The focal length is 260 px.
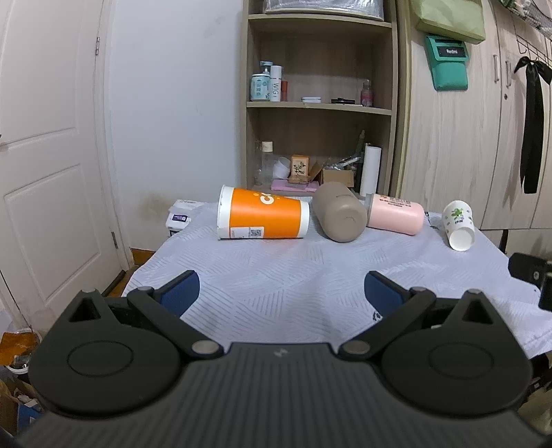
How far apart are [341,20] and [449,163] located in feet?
1.900

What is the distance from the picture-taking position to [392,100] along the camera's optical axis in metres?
0.713

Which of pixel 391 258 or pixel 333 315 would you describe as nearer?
pixel 333 315

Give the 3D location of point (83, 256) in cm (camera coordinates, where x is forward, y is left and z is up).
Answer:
(106.5, 104.3, -23.8)

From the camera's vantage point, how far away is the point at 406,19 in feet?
1.810

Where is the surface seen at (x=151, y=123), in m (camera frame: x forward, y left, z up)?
(1.167, 0.663, 0.465)

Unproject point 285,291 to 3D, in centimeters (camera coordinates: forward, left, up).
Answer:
(29.3, -0.8, -9.3)

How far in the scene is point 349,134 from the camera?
1.034 metres

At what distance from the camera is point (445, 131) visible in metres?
0.664

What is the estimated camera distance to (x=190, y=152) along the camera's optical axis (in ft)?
3.993

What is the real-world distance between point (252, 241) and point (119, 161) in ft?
4.145

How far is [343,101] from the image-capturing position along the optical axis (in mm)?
865

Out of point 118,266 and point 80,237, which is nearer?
point 80,237

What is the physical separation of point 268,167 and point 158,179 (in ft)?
2.204

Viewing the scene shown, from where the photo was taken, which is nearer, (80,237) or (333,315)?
(333,315)

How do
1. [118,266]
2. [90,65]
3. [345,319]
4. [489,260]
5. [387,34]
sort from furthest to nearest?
[118,266] > [90,65] > [387,34] > [489,260] > [345,319]

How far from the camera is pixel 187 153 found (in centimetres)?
122.3

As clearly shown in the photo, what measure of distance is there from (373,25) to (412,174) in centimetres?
50.6

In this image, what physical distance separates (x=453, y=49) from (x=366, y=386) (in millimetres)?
870

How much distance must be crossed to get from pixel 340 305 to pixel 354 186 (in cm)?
75.2

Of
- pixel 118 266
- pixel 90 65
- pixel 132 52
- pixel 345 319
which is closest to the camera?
pixel 345 319

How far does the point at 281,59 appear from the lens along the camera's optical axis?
94.0cm

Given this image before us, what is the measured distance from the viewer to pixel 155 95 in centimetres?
111.1
